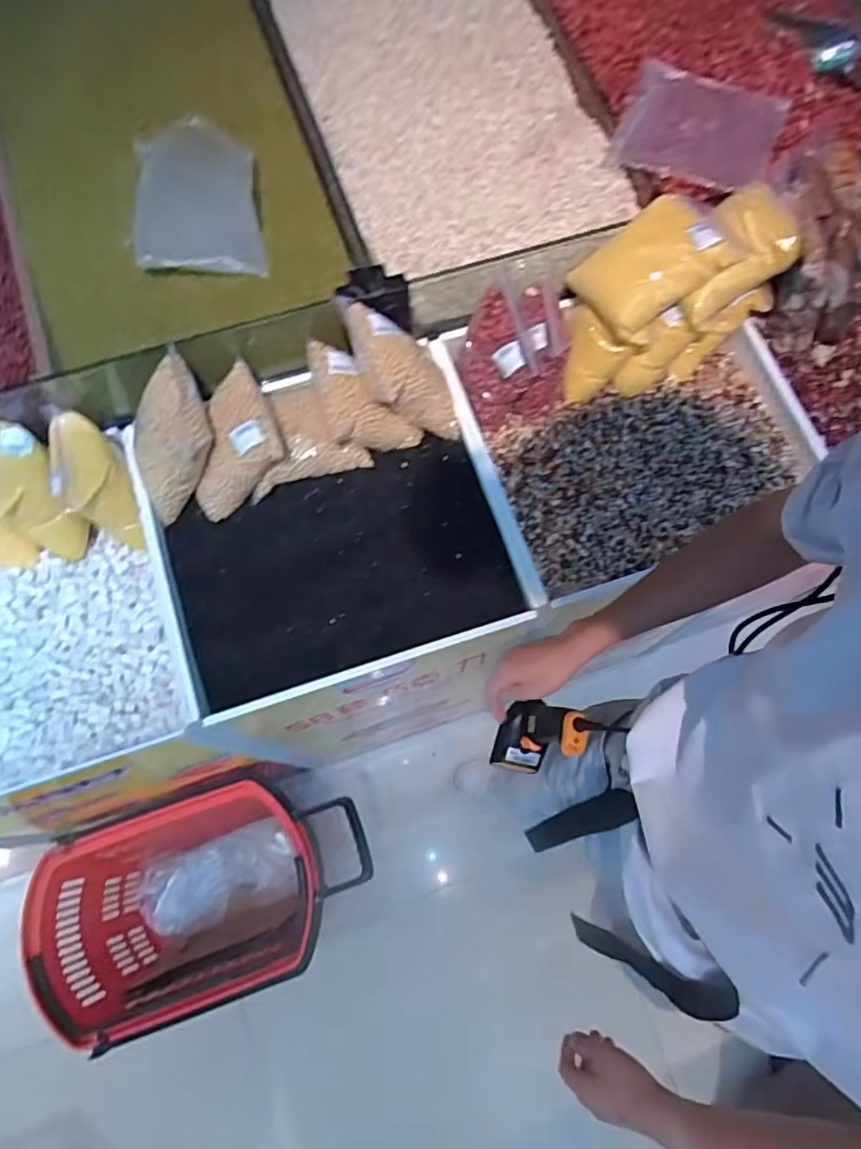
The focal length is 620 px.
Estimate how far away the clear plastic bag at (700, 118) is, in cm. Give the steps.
Endpoints: (624, 110), (772, 157)
Real span ≈ 19.3 cm
Apparent span = sqrt((772 - 624)^2 + (157 - 110)^2) = 155 px
Distance from the camera = focal length * real span / apparent span = 620 * 19.3 / 155 = 77.2 cm
